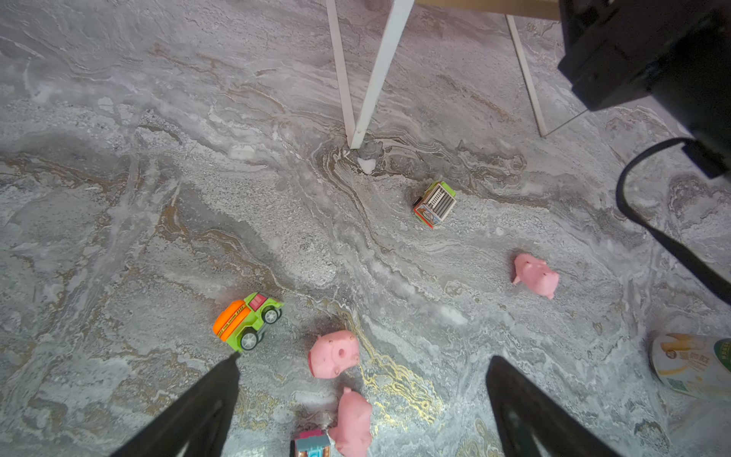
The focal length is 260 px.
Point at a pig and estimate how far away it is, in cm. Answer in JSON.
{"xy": [534, 272], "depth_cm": 27.7}
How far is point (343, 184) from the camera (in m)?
0.28
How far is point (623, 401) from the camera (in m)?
0.30
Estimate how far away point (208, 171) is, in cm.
24.6
